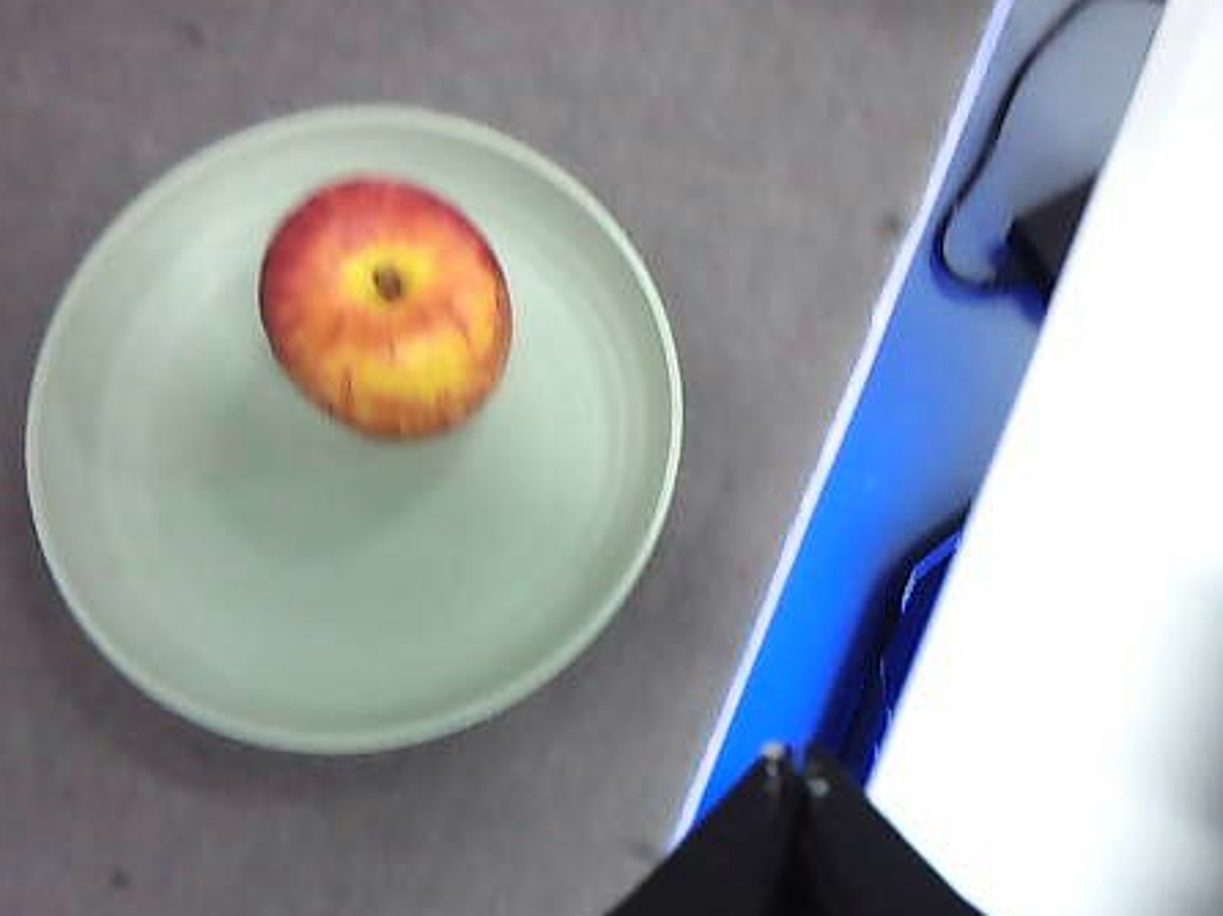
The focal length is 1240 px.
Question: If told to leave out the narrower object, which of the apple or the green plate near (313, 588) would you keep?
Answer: the green plate

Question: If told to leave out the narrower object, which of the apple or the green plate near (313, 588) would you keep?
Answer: the green plate

